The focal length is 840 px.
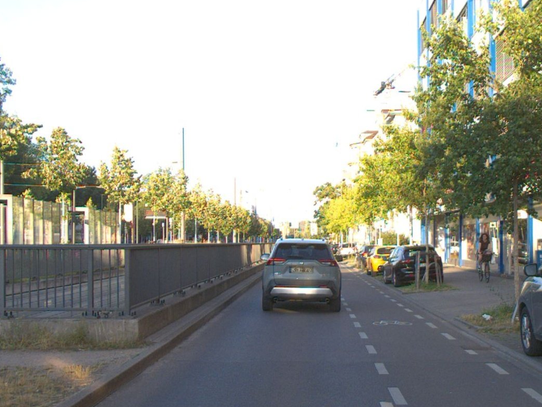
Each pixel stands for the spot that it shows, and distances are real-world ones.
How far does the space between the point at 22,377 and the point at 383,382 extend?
411cm

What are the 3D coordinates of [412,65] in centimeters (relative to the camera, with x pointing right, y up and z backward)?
(274, 254, -1625)

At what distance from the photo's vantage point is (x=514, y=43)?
14830mm

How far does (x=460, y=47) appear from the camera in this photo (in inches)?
606

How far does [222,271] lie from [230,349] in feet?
40.5

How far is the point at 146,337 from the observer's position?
1237cm

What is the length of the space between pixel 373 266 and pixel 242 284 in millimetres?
13637

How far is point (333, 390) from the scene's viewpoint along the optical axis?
9.19 m

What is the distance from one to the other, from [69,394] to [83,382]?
62 cm

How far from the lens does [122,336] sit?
1208cm

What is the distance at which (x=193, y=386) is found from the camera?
31.2ft

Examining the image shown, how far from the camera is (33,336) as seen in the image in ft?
39.7

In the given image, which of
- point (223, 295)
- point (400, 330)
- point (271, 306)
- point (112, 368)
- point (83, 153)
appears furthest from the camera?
point (83, 153)

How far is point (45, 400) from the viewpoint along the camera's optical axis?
823 centimetres

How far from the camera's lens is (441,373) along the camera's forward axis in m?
10.3

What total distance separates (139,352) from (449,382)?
436cm

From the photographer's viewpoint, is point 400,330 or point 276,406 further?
point 400,330

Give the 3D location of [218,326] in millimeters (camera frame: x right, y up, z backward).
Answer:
(-1028, -2278, -16408)

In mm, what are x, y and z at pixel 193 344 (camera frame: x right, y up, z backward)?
(-1232, -2139, -13463)

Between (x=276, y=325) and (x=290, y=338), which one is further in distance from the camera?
(x=276, y=325)

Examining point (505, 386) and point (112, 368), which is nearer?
point (505, 386)

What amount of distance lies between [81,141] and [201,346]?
2120 cm

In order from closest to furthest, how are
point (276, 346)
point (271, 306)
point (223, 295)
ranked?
point (276, 346) → point (271, 306) → point (223, 295)
